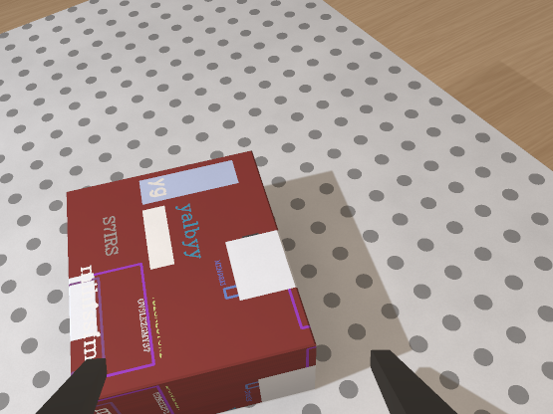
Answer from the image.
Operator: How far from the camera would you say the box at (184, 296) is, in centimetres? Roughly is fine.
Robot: Close to 24 cm.
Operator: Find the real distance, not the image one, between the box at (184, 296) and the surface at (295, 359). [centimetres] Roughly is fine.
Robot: That's roughly 5 cm.
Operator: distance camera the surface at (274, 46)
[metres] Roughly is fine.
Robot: Roughly 0.43 m.
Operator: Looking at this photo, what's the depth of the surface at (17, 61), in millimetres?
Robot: The surface at (17, 61) sits about 430 mm away.
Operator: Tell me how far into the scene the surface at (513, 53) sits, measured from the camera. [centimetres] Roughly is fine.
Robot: It's about 151 cm away.
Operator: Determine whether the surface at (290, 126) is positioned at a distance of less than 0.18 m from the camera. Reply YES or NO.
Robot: NO.
